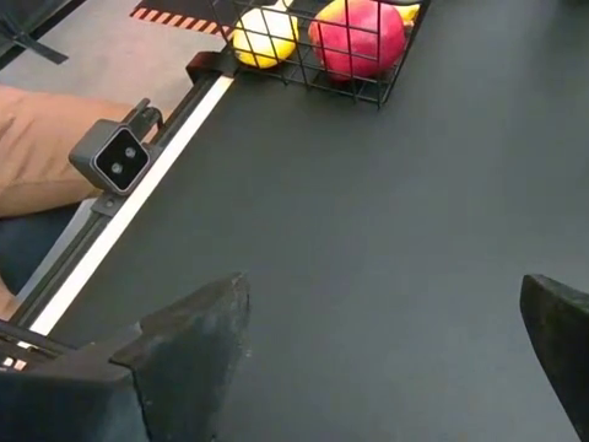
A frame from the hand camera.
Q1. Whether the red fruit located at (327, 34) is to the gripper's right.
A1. No

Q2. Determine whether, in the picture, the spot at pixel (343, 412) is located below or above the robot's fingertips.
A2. The spot at pixel (343, 412) appears below the robot's fingertips in the picture.

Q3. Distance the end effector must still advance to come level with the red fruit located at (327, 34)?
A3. The red fruit located at (327, 34): 30.1 cm.

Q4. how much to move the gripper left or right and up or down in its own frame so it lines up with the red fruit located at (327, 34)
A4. Shift 3.5 cm to the left and 9.0 cm up.

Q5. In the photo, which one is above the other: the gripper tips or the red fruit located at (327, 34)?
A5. The red fruit located at (327, 34) appears above the gripper tips in the photo.

